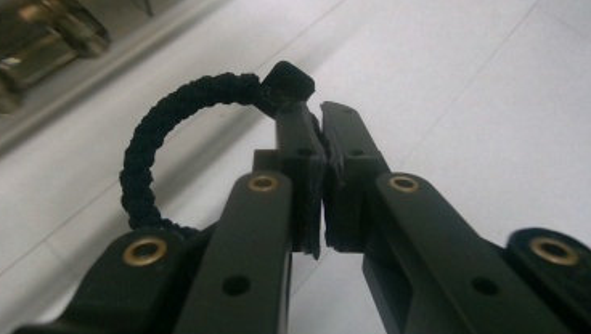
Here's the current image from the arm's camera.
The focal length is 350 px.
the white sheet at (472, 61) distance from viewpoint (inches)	8
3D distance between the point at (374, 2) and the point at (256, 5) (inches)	3
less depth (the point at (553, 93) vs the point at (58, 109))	point at (58, 109)
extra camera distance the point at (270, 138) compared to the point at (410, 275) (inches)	4
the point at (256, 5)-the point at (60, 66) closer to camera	point at (60, 66)
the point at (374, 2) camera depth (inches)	9
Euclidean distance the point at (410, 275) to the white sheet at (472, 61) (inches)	7
